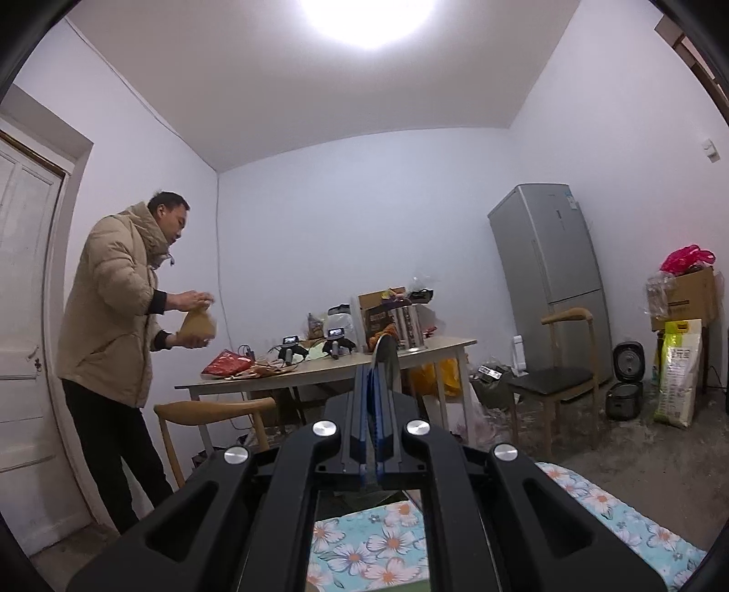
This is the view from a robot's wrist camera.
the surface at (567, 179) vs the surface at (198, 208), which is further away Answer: The surface at (198, 208) is farther.
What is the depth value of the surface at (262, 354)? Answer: 2.25 meters or so.
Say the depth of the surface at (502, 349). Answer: Approximately 2.14 meters.
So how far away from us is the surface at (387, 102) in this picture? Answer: Somewhere near 2.01 meters.
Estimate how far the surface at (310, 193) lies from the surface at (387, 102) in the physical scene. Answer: Estimated: 1.12 meters.
